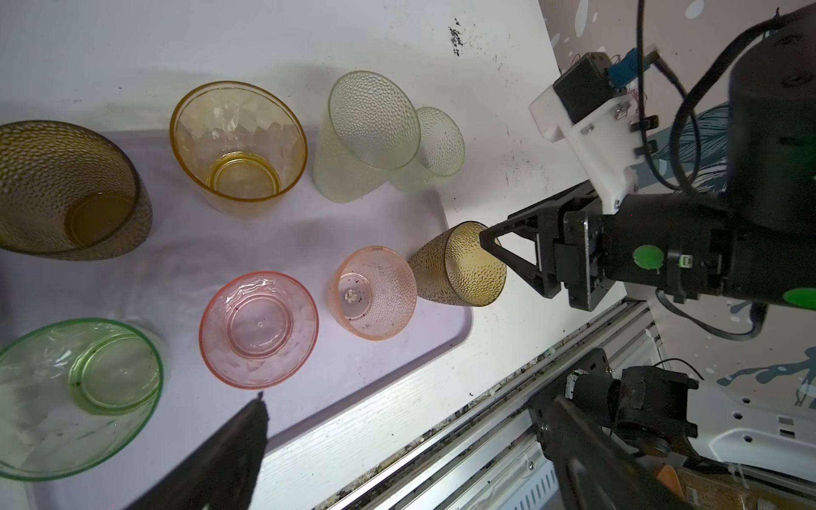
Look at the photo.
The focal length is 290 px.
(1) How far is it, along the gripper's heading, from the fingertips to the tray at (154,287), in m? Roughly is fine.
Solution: 0.14
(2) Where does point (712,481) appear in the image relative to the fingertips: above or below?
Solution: below
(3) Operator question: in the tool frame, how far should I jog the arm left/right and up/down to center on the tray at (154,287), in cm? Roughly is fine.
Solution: 20 left and 4 down
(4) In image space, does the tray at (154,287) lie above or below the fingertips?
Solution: above
